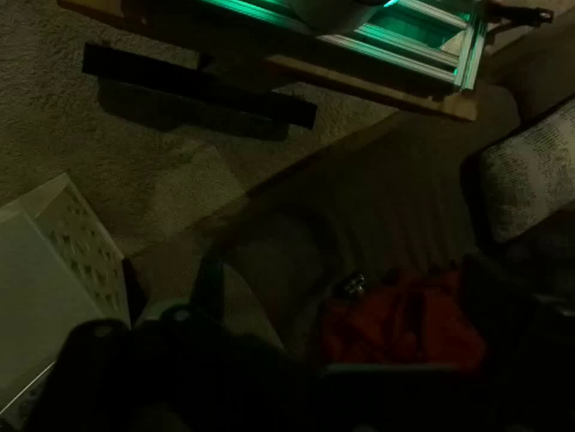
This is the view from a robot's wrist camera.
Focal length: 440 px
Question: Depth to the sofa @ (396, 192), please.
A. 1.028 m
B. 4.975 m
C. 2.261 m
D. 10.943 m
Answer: A

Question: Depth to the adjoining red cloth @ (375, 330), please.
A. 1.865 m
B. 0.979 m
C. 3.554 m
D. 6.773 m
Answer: B

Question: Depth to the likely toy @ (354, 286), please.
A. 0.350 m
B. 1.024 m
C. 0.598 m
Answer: B

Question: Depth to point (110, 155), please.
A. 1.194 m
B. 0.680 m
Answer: A

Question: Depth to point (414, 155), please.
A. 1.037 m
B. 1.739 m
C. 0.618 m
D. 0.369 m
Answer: A

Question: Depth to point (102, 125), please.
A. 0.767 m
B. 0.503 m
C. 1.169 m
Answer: C

